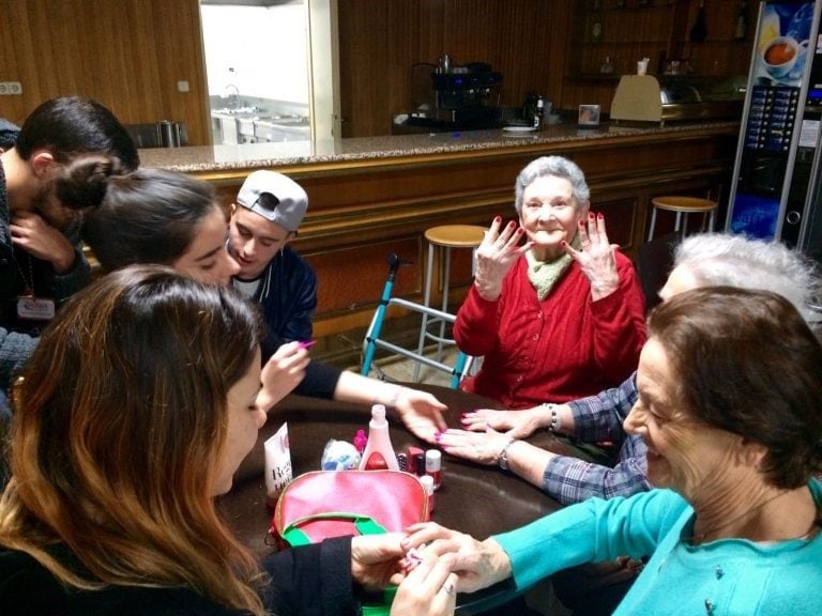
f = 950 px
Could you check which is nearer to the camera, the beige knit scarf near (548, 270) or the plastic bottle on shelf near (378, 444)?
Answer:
The plastic bottle on shelf, by the look of it.
